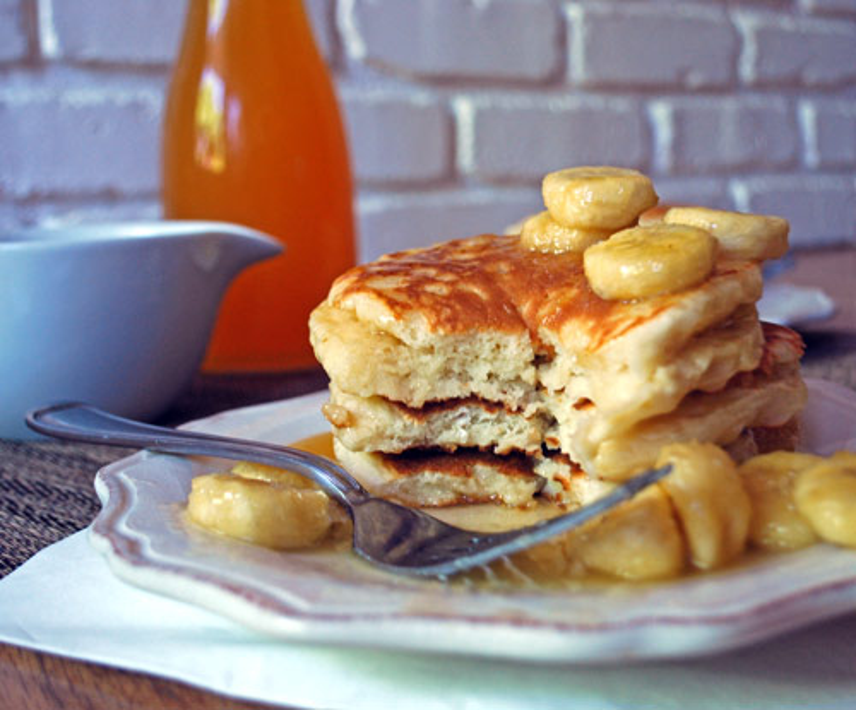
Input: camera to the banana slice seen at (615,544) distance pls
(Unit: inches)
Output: 11.6 inches
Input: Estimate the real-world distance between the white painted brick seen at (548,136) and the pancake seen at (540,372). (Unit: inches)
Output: 17.3 inches
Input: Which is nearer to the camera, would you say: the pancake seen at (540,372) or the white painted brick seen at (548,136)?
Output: The pancake
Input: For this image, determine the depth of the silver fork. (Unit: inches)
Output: 13.0 inches
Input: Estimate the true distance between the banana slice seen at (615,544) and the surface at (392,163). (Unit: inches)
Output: 18.0 inches
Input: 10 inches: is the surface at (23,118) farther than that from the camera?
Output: Yes
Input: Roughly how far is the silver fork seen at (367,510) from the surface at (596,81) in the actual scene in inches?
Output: 20.5 inches
